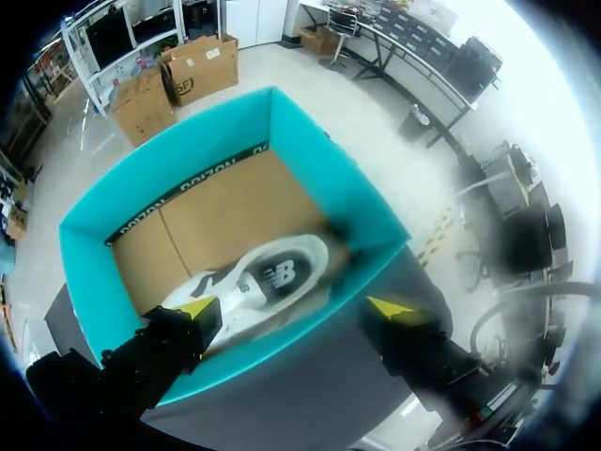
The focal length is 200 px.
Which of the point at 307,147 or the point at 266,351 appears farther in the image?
the point at 307,147

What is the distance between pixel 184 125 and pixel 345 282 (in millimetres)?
295

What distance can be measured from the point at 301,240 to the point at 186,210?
0.746ft

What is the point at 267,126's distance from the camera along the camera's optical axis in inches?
12.59

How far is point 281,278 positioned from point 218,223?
14.9cm

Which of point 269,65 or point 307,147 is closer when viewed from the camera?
point 307,147

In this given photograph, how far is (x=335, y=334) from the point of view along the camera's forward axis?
0.30 meters

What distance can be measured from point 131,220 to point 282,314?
1.025 feet

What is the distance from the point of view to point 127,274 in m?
0.27

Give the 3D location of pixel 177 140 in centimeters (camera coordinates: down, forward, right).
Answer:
(-12.0, 22.3, -16.3)

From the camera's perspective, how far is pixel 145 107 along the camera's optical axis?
911mm

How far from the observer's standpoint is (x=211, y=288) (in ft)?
0.71

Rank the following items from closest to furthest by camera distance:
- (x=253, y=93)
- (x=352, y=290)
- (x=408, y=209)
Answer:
1. (x=352, y=290)
2. (x=253, y=93)
3. (x=408, y=209)

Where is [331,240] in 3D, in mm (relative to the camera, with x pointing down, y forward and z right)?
(23, 340, 64)

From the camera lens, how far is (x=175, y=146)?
0.748 feet

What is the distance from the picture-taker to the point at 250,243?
0.33 meters

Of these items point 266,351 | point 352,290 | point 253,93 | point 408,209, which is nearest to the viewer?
point 266,351

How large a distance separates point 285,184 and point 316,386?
1.250ft

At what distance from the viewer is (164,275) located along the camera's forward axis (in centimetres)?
28.5

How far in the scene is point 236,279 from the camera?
22.1 cm

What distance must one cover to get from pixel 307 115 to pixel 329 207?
0.499ft

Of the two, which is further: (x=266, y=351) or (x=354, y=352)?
(x=354, y=352)

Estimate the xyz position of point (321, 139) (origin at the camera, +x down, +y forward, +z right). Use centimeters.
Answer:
(-11.3, 23.8, 3.5)
